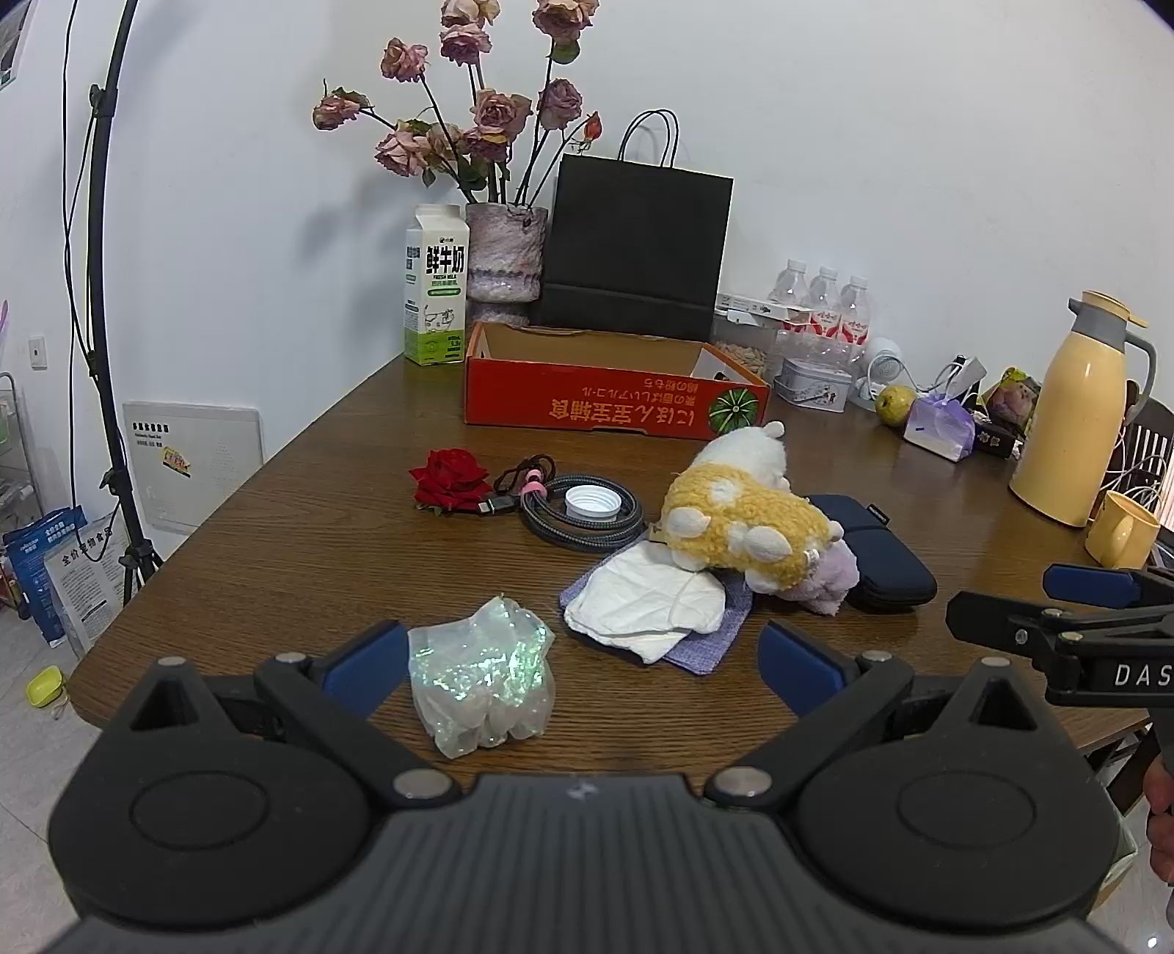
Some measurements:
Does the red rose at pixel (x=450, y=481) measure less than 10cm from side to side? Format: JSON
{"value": true}
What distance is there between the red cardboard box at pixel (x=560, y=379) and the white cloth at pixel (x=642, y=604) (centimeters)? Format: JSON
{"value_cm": 30.4}
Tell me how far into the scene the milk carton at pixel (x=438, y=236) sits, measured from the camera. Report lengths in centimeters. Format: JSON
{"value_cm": 67.7}
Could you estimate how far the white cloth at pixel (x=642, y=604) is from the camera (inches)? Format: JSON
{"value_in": 11.5}
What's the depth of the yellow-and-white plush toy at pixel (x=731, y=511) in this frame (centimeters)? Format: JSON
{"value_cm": 30.2}
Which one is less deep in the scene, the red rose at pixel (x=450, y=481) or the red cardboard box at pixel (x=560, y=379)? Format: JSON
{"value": "red rose"}
